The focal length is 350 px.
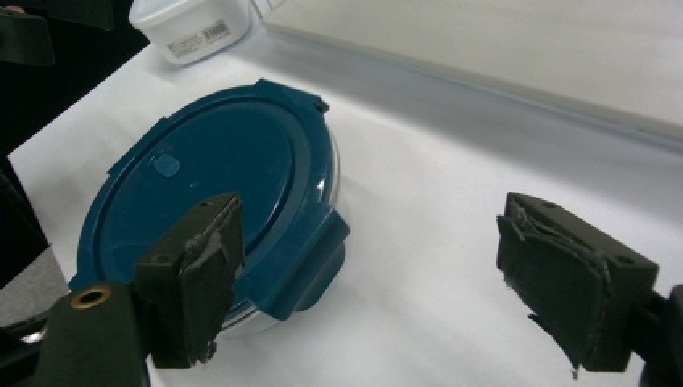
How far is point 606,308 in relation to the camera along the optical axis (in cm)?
6.5

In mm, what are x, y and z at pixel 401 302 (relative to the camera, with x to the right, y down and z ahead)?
(33, 59, 188)

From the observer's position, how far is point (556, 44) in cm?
22.5

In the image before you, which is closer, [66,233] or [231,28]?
[66,233]

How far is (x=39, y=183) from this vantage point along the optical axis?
35.7cm

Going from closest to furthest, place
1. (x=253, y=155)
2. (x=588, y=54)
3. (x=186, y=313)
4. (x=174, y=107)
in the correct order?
(x=186, y=313)
(x=253, y=155)
(x=588, y=54)
(x=174, y=107)

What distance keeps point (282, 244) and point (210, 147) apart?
8.1cm

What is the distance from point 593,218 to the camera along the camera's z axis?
0.180m

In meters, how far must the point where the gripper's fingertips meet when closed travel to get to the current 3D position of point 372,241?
0.103

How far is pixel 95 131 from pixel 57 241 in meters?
0.132

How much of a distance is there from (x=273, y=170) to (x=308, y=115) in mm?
36

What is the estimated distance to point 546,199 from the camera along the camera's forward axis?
19.3cm

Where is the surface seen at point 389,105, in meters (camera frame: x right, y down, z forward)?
(0.036, -0.066, 0.265)

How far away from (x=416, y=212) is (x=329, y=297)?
7.2cm

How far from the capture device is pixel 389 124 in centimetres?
25.5

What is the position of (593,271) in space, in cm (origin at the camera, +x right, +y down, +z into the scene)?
(4.8, 1.5, 6.6)

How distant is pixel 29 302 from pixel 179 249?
157.1cm

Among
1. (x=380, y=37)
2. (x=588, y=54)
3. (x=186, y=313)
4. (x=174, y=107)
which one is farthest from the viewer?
(x=174, y=107)

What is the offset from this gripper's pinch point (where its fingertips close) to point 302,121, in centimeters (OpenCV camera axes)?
(-2.9, -4.3, 6.9)

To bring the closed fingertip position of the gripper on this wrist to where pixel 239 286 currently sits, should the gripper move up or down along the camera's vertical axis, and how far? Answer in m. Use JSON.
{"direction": "down", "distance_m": 0.031}

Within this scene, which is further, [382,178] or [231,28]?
[231,28]

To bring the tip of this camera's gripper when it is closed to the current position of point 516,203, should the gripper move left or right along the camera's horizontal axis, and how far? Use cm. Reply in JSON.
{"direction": "right", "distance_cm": 3.6}

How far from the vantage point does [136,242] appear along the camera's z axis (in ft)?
0.574

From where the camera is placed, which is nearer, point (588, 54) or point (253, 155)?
point (253, 155)

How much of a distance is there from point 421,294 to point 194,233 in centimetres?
14.3

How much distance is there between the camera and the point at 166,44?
36.4 centimetres

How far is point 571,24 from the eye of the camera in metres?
0.230
